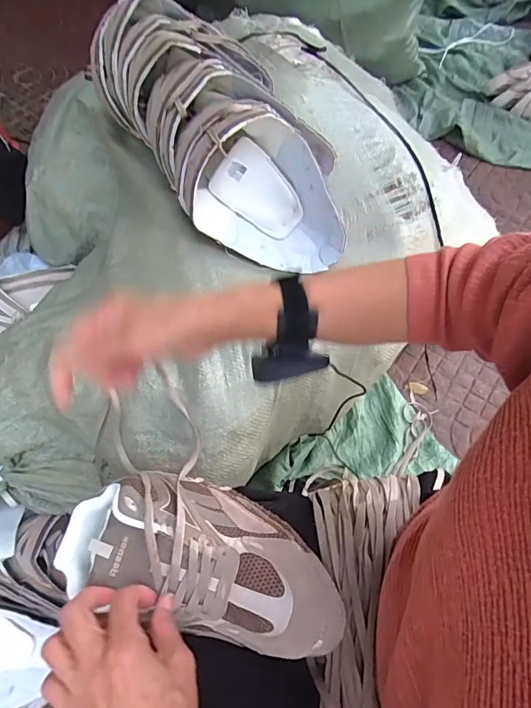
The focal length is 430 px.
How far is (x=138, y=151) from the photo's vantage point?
681 mm

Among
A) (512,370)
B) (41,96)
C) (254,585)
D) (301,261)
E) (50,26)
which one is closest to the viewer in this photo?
(512,370)

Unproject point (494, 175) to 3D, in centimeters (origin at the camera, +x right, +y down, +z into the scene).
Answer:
(68.7, -53.7, 129.9)

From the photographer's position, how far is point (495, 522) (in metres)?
0.228

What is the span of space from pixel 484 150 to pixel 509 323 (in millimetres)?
1305

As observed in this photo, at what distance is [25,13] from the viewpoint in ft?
4.639

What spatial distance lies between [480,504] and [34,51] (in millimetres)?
1777

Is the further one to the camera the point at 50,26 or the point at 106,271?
the point at 50,26

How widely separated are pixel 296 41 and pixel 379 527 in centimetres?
78.9

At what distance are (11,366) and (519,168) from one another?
1.452 meters

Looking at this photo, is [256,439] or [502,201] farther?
[502,201]

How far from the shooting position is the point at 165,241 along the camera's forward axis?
1.988 ft

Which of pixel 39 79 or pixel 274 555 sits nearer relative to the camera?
pixel 274 555

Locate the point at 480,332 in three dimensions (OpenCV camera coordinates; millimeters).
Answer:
(167, -16, 333)

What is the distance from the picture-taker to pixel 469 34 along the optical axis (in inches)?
59.54

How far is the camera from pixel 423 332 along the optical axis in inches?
15.15

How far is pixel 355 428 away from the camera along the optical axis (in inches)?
33.96

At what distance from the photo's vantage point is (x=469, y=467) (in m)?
0.261

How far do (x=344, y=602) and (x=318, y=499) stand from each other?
100 mm

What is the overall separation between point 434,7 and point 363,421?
1483 mm

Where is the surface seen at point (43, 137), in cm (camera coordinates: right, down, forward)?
(-44.3, -43.0, 86.3)

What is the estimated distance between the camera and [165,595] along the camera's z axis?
0.360 metres

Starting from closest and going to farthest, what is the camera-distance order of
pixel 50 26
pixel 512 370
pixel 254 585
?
pixel 512 370, pixel 254 585, pixel 50 26
